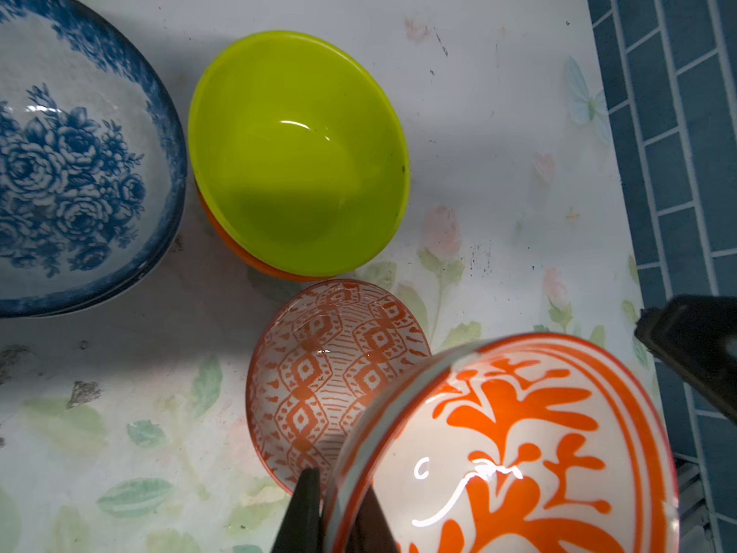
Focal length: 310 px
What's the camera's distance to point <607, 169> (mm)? It's 461 millimetres away.
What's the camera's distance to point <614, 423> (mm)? It's 119 millimetres away.
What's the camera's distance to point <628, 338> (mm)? It's 431 millimetres away.
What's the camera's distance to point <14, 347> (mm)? It's 140 millimetres away.
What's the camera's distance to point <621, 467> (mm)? It's 120 millimetres away.
